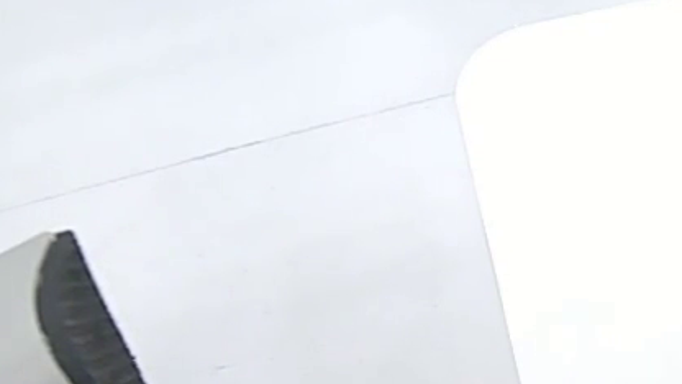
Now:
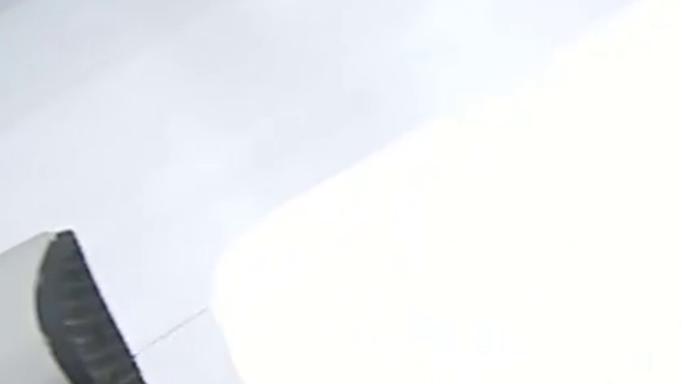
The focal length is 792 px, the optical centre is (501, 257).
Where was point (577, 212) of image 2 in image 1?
out of view
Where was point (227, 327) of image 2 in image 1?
[467, 119]
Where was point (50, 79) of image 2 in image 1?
out of view
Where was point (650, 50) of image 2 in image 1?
out of view
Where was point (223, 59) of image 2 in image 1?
out of view
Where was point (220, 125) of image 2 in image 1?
out of view
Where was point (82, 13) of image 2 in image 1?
out of view
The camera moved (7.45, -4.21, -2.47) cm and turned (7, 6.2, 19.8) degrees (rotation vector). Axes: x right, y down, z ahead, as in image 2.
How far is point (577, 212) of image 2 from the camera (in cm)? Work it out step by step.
Same point in image 1: out of view, so can't triangulate
Estimated depth ≈ 42.7 cm
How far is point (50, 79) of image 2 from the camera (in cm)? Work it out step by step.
Same point in image 1: out of view, so can't triangulate
Estimated depth ≈ 182.4 cm
